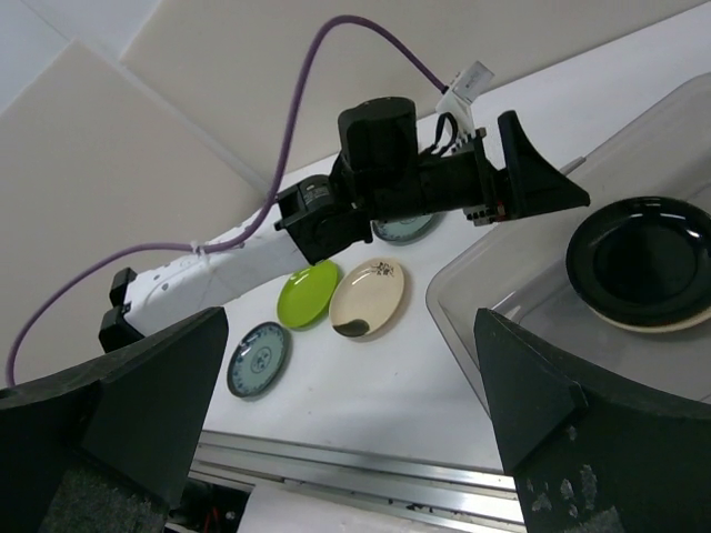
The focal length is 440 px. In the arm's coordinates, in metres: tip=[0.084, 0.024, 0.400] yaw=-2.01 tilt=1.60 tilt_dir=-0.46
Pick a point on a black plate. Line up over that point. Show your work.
Black plate: at (638, 260)
Where the gripper would land: (625, 523)
Offset right in the picture ≈ 0.108 m
Offset up in the picture ≈ 0.234 m
Picture right, in the arm's axes = (cos(yaw), sin(yaw)) = (cos(-2.01), sin(-2.01)) = (-0.425, -0.905)
Picture up, in the arm's axes = (-sin(yaw), cos(yaw)) = (0.905, -0.425)
Move = offset right * picture right + offset up * picture up = 0.108 * (-0.425, -0.905) + 0.234 * (0.905, -0.425) = (0.166, -0.197) m
Goal = tip + move = (0.084, 0.024) + (0.166, -0.197) = (0.250, -0.173) m
Length of the move = sqrt(0.166^2 + (-0.197)^2) = 0.258 m
Already lined up (within 0.02 m)? 0.258 >= 0.02, so no
